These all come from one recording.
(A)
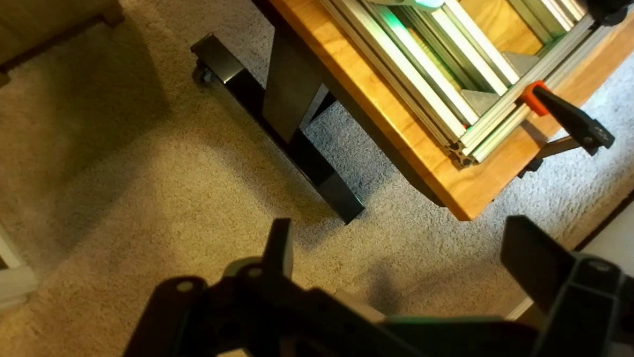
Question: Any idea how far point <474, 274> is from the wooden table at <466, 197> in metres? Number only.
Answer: 0.847

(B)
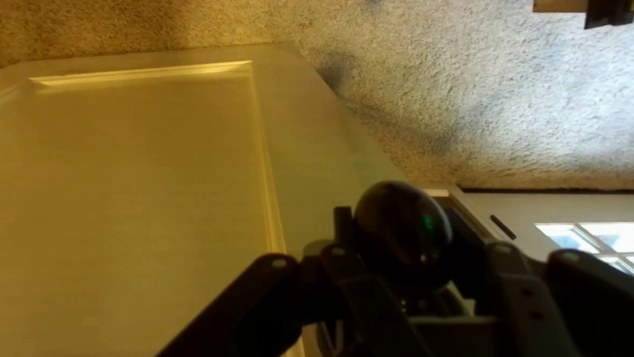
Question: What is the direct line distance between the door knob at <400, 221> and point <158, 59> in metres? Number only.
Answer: 0.846

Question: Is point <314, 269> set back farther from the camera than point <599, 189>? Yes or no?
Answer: No.

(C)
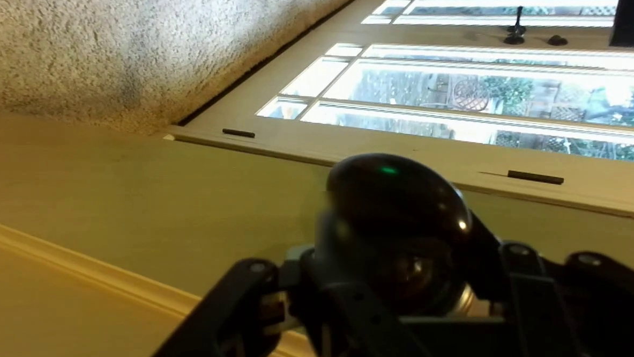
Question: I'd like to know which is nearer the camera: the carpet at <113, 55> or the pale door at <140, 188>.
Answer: pale door

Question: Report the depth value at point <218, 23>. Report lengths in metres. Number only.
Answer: 1.299

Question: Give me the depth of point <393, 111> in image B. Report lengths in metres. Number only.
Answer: 1.108

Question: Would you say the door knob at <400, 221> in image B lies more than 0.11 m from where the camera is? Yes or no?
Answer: Yes.

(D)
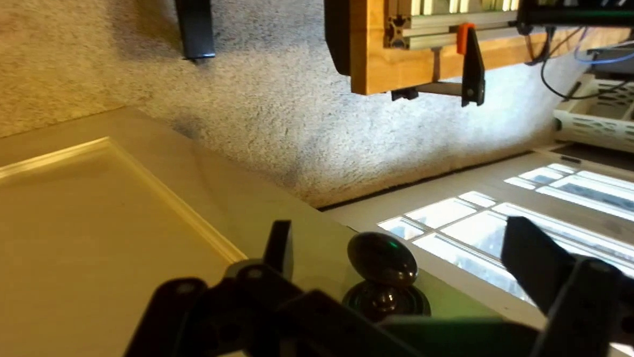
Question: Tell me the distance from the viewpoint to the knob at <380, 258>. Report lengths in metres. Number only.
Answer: 0.272

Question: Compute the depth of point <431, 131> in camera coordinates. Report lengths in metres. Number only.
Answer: 1.735

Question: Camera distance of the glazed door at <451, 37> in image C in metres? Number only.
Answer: 1.486

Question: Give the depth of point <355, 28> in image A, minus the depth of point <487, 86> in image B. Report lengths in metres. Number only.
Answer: -0.672

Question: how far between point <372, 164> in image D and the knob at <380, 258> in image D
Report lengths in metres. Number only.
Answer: 1.318

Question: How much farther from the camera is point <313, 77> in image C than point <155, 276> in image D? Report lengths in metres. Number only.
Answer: 0.956

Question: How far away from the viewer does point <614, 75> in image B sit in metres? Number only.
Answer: 1.156

